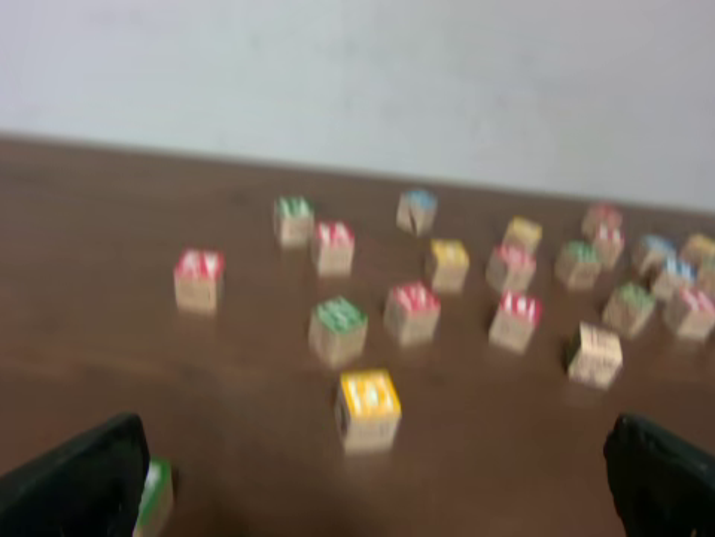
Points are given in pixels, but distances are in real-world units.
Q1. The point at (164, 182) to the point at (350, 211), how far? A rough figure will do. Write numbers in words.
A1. two hundred one millimetres

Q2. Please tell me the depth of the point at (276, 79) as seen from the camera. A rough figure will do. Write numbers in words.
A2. five hundred forty-five millimetres

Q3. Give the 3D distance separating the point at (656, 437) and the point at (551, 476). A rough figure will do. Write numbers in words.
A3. two hundred forty millimetres

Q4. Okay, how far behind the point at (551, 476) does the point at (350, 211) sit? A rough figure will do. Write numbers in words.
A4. two hundred forty-four millimetres

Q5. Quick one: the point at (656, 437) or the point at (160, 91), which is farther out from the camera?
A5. the point at (160, 91)

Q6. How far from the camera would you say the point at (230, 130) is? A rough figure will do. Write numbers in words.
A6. five hundred seventy-three millimetres

